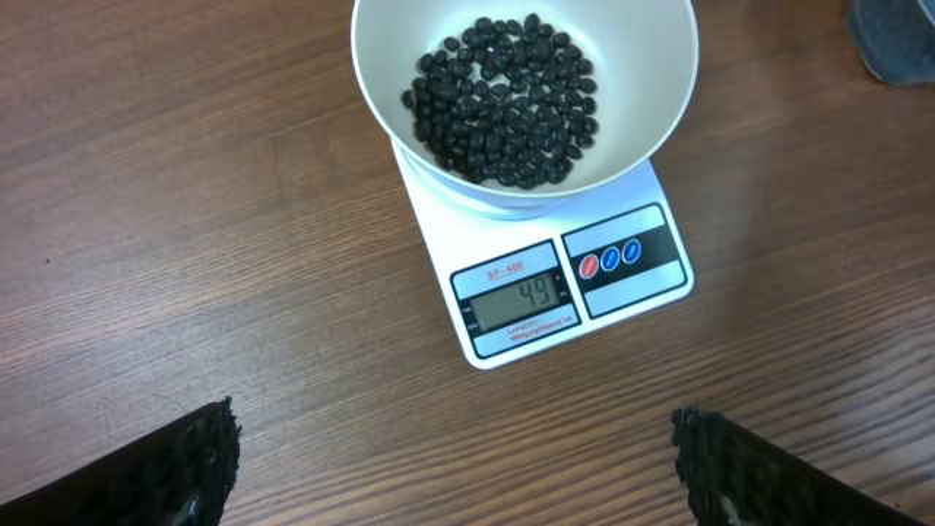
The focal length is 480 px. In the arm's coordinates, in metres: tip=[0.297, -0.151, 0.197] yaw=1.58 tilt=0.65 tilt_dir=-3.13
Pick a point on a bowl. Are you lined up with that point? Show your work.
Bowl: pixel (634, 35)
Spot straight below the gripper: (466, 382)
Gap right in the image ~ 0.093 m
Gap up in the image ~ 0.194 m
Image right, in the arm's axes = (cos(yaw), sin(yaw)) = (cos(1.58), sin(1.58)) = (-0.009, 1.000)
Image up, in the arm's axes = (-sin(yaw), cos(yaw)) = (-1.000, -0.009)
Move = gap right * image right + gap up * image up = 0.093 * (-0.009, 1.000) + 0.194 * (-1.000, -0.009) = (-0.195, 0.091) m
Target = tip + move = (0.297, -0.151) + (-0.195, 0.091) = (0.102, -0.060) m
Length of the move = sqrt((-0.195)**2 + 0.091**2) = 0.215 m
Lined up (within 0.02 m)? 0.215 >= 0.02, so no
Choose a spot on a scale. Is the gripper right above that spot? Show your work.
Scale: pixel (552, 271)
Spot straight below the gripper: (466, 382)
Gap right in the image ~ 0.053 m
Gap up in the image ~ 0.068 m
Image right, in the arm's axes = (cos(yaw), sin(yaw)) = (cos(1.58), sin(1.58)) = (-0.009, 1.000)
Image up, in the arm's axes = (-sin(yaw), cos(yaw)) = (-1.000, -0.009)
Move = gap right * image right + gap up * image up = 0.053 * (-0.009, 1.000) + 0.068 * (-1.000, -0.009) = (-0.068, 0.052) m
Target = tip + move = (0.297, -0.151) + (-0.068, 0.052) = (0.229, -0.099) m
Length of the move = sqrt((-0.068)**2 + 0.052**2) = 0.086 m
Lined up (within 0.02 m)? 0.086 >= 0.02, so no
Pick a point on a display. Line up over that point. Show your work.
Display: pixel (523, 298)
Spot straight below the gripper: (466, 382)
Gap right in the image ~ 0.034 m
Gap up in the image ~ 0.051 m
Image right, in the arm's axes = (cos(yaw), sin(yaw)) = (cos(1.58), sin(1.58)) = (-0.009, 1.000)
Image up, in the arm's axes = (-sin(yaw), cos(yaw)) = (-1.000, -0.009)
Move = gap right * image right + gap up * image up = 0.034 * (-0.009, 1.000) + 0.051 * (-1.000, -0.009) = (-0.051, 0.034) m
Target = tip + move = (0.297, -0.151) + (-0.051, 0.034) = (0.246, -0.117) m
Length of the move = sqrt((-0.051)**2 + 0.034**2) = 0.061 m
Lined up already (within 0.02 m)? 0.061 >= 0.02, so no
